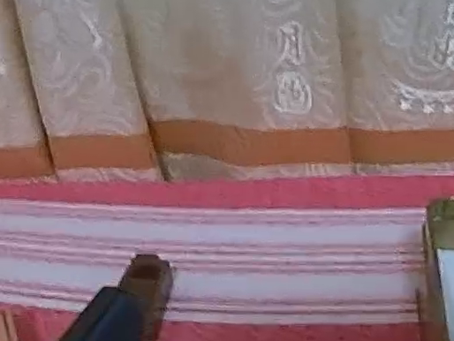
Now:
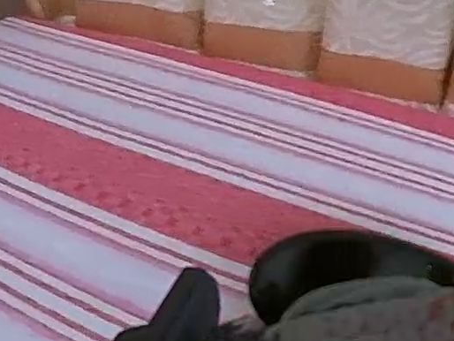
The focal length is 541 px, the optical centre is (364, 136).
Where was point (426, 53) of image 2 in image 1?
[17, 134]
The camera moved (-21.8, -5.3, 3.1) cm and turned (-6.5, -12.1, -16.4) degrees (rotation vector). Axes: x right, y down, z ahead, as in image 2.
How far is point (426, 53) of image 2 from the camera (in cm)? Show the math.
In image 1: (17, 134)
Lens distortion: too large to triangulate
Depth: about 37.9 cm
